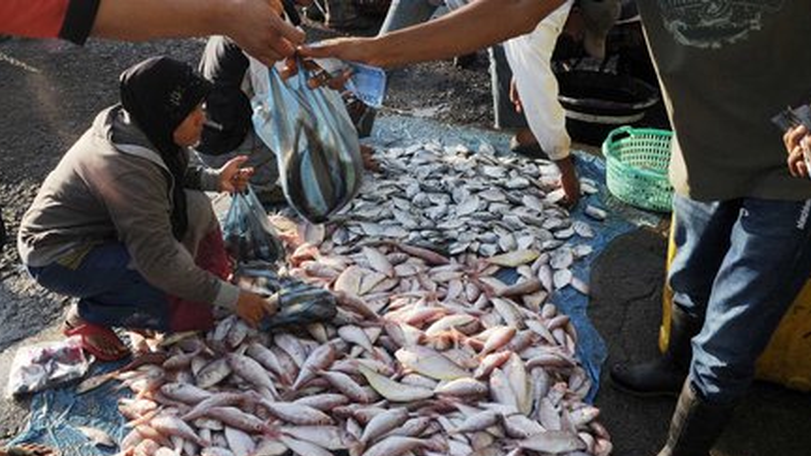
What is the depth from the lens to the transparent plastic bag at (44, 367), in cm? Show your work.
Edges: (7, 383), (93, 359)
True size across the view ~ 38.1 cm
Apparent size = sqrt((93 - 7)**2 + (383 - 359)**2) = 89 px
Focal length ~ 780 px
Distance = focal length * true size / apparent size = 780 * 38.1 / 89 = 333.9 cm
